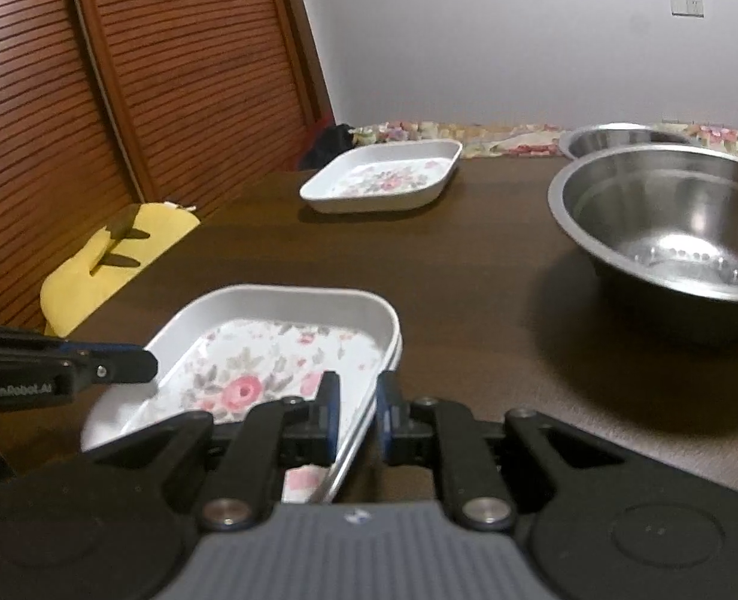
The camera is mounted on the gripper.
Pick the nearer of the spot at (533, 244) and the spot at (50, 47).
the spot at (533, 244)
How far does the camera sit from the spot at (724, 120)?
145.9 cm
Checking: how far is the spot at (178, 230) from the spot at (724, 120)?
227.5 cm
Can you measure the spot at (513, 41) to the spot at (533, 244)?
193.8 cm
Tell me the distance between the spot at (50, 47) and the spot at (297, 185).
66.7 cm
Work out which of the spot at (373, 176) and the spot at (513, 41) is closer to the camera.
the spot at (373, 176)
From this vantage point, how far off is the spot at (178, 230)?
75.8 cm
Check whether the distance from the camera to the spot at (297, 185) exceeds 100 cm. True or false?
false
